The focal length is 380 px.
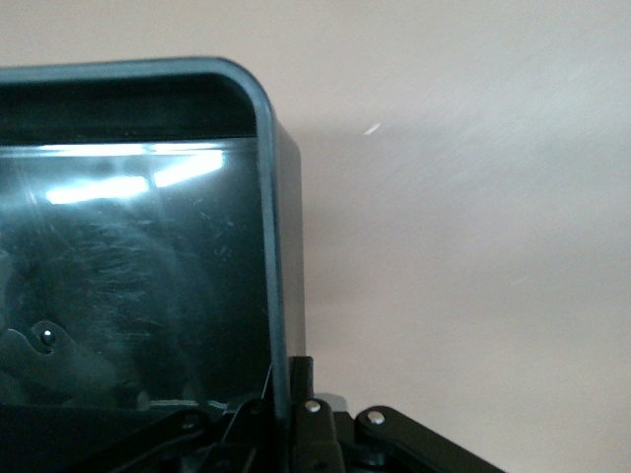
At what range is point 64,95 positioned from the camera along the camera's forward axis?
11.2 cm

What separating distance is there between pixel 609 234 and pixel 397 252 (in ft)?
0.48

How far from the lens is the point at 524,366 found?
0.28 m

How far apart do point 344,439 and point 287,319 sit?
38 millimetres

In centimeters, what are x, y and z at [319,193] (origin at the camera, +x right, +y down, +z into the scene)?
(0.1, -3.2, 27.5)

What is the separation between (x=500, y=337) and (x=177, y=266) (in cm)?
23.3

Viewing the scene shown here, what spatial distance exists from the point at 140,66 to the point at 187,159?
0.390ft

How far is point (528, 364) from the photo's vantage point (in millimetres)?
284

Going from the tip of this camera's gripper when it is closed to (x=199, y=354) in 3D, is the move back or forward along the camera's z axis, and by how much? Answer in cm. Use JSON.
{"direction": "forward", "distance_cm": 7.6}

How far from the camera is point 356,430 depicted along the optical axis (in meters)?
0.11

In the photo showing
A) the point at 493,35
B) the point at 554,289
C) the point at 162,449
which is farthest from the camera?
the point at 554,289

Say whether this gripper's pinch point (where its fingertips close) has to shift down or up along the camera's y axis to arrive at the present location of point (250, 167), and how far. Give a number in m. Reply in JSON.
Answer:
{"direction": "up", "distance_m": 0.099}

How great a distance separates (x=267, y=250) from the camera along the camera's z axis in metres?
0.11

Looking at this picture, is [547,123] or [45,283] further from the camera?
[547,123]

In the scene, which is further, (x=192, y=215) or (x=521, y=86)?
(x=521, y=86)

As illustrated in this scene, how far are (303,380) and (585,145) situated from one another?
25.0 centimetres

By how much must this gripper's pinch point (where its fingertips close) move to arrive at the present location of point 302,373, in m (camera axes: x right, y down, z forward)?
(0.005, -0.009, -0.022)

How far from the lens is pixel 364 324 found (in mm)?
288

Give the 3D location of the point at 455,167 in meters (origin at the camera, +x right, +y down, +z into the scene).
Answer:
(0.096, -0.050, 0.266)

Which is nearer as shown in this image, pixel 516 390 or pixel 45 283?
pixel 45 283

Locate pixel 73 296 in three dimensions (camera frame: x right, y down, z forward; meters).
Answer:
(-0.153, 0.036, 0.237)

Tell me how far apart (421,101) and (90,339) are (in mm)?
270

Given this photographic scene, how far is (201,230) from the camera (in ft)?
0.72

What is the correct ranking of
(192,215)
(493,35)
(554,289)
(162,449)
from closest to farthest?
1. (162,449)
2. (192,215)
3. (493,35)
4. (554,289)

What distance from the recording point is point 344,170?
271 mm

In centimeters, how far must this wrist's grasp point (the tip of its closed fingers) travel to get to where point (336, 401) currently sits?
15.3

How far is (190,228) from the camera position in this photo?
0.22 m
